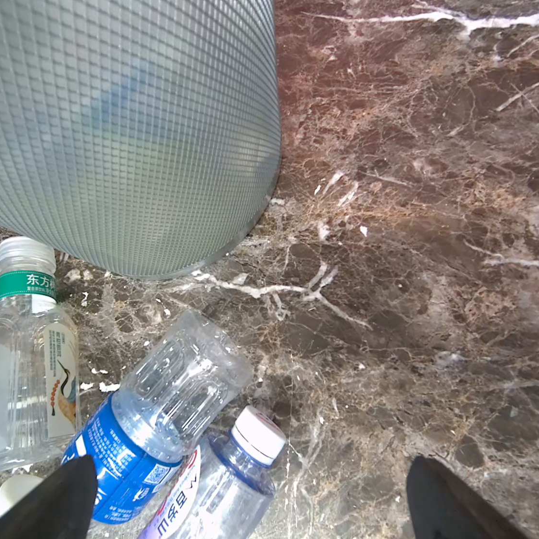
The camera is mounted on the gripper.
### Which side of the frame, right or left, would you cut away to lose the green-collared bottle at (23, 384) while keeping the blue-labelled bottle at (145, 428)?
Left.

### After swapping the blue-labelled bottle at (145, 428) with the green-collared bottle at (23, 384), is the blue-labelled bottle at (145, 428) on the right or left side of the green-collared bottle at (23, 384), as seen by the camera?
Left.

